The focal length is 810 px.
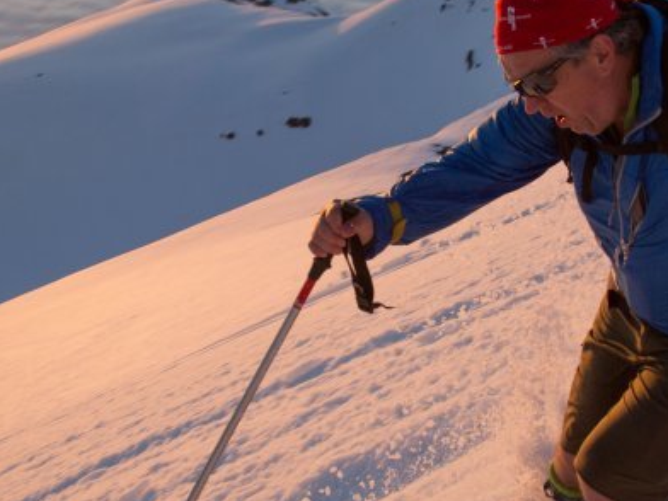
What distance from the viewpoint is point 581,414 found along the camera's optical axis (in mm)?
3147

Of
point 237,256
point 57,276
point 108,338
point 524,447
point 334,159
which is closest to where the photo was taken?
point 524,447

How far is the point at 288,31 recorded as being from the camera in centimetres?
7009

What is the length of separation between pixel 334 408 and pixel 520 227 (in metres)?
3.20

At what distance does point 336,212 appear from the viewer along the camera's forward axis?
3.34m

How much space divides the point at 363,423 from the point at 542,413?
1.35 meters

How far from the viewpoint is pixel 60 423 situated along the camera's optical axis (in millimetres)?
7462

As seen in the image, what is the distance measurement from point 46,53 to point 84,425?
61.6 metres

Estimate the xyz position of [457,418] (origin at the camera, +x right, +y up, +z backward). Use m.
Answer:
(0.74, -0.98, -4.66)

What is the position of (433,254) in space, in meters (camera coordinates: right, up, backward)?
(1.05, -0.04, -8.20)

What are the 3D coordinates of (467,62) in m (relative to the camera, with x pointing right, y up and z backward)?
(11.82, 16.34, -68.99)

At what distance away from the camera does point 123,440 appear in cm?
635

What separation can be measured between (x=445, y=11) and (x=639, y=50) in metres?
76.5

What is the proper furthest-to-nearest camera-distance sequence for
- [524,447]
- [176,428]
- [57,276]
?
[57,276] → [176,428] → [524,447]

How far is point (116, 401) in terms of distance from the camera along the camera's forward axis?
24.4 feet

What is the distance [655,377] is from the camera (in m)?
2.68

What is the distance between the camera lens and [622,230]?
2.69 meters

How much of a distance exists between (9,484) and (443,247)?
4.43m

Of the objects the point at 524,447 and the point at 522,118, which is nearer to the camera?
the point at 522,118

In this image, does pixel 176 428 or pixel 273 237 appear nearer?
pixel 176 428

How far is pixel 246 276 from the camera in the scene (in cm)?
1149

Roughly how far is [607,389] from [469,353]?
7.33ft
